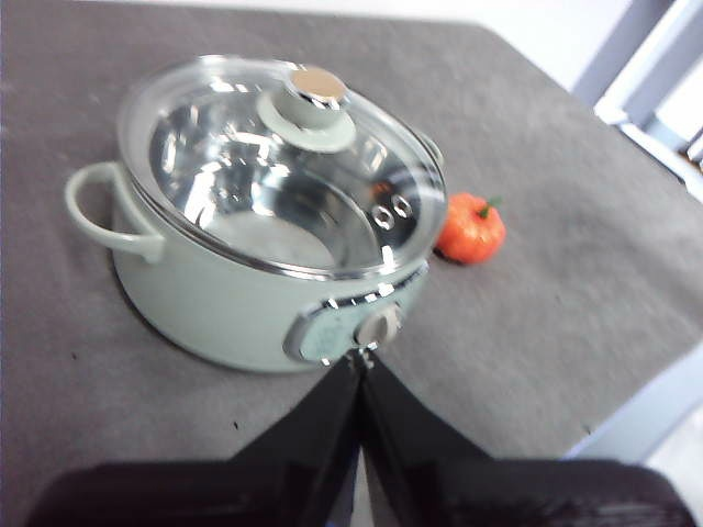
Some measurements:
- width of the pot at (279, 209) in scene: 23.8 centimetres
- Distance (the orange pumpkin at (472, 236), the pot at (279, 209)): 20.3 centimetres
